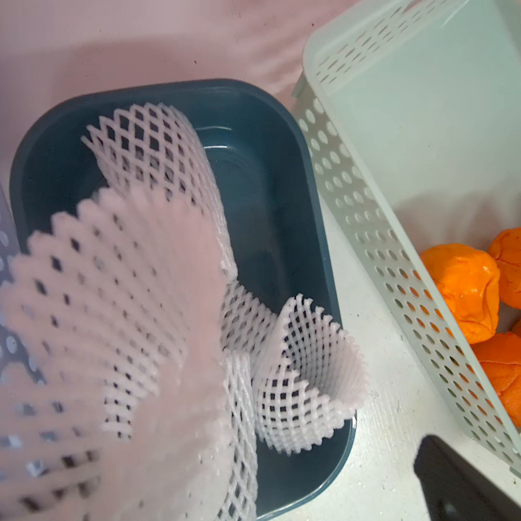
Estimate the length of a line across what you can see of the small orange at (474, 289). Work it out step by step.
Real size ~ 7.1 cm
Endpoints: (448, 244), (496, 328)
Size in pixels = sqrt((496 - 448)**2 + (328 - 244)**2) = 97 px
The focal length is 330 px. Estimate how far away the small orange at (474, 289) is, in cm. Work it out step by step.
Distance = focal length * real size / size in pixels = 330 * 7.1 / 97 = 24.2 cm
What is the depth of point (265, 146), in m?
0.226
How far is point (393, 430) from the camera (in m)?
0.288
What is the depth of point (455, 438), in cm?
30.1
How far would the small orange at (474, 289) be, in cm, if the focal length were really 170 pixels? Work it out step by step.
Distance = focal length * real size / size in pixels = 170 * 7.1 / 97 = 12.4 cm
